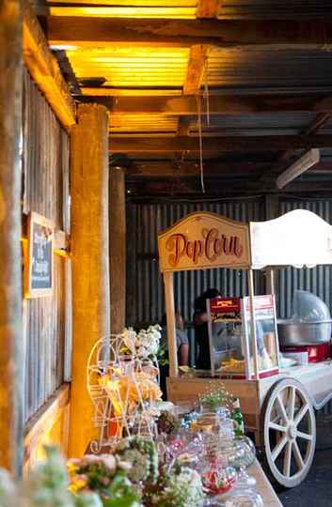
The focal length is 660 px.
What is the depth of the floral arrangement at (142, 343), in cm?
449.6
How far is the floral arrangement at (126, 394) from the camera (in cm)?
409.4
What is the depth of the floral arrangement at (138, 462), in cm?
244.9
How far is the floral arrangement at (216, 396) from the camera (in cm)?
491.0
